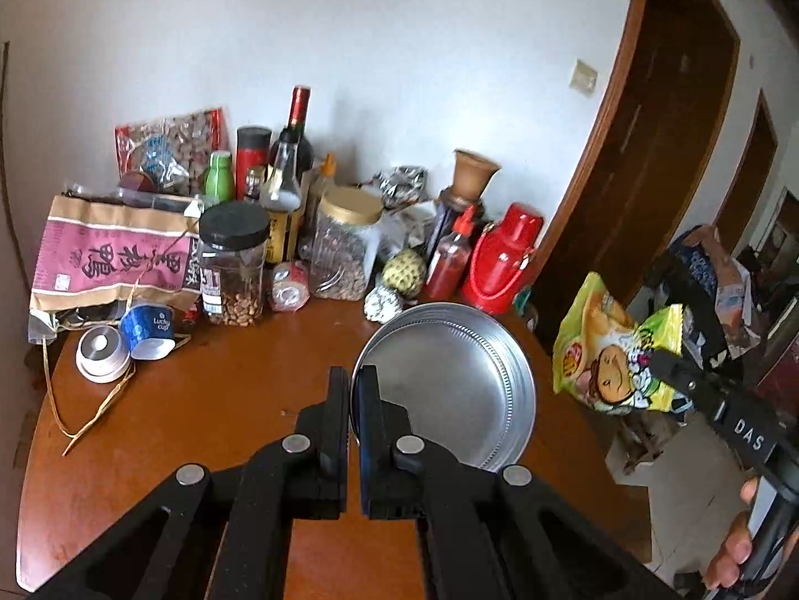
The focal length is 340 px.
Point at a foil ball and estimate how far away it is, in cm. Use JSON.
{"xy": [382, 303], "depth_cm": 50.3}
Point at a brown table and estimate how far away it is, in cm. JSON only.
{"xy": [221, 411], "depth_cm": 35.5}
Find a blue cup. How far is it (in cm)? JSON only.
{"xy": [149, 330], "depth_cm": 34.3}
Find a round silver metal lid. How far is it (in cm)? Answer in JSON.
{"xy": [446, 384], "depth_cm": 14.2}
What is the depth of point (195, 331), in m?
0.432
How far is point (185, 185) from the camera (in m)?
0.601
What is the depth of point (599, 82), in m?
0.612
